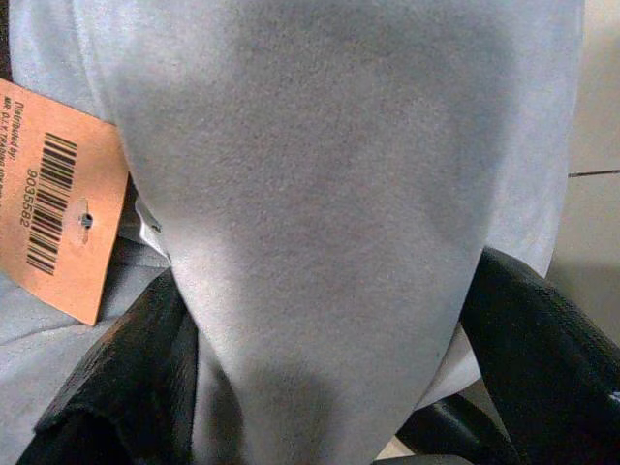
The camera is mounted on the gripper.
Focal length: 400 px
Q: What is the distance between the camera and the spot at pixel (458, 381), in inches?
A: about 4.2 inches
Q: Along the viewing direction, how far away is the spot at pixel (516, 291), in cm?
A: about 7.5 centimetres
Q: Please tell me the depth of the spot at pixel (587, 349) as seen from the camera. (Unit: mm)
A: about 62 millimetres
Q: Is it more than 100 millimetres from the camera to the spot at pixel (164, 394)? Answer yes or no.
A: no
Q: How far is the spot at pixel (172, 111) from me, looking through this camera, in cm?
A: about 6.5 centimetres
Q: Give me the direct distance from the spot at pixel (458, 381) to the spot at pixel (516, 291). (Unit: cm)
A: about 4.3 centimetres
